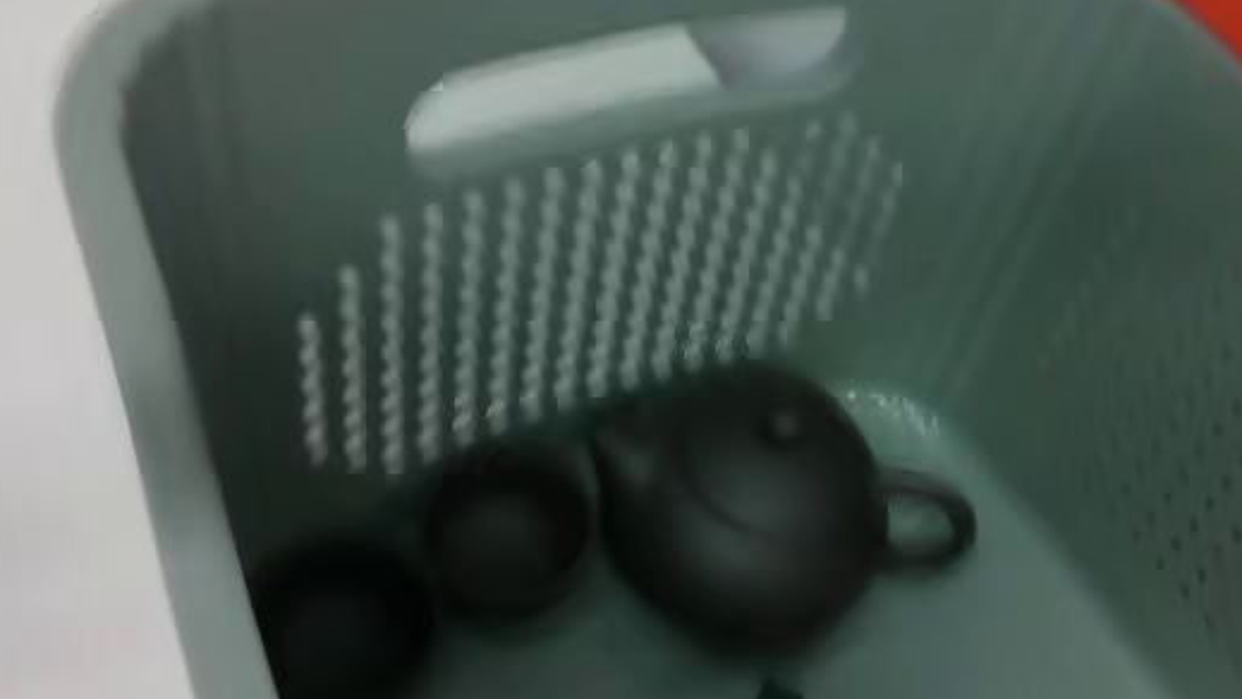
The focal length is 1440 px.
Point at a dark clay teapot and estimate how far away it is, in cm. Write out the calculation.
Location: (745, 496)
Edges: (706, 378), (840, 618)
Span in the image = sqrt((840 - 706)^2 + (618 - 378)^2) = 275 px
Physical span: about 7.1 cm
Distance from the camera = focal length * physical span / span in the image = 1440 * 7.1 / 275 = 37.2 cm
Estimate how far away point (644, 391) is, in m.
0.393
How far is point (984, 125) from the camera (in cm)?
37.6
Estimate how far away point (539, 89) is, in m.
0.525
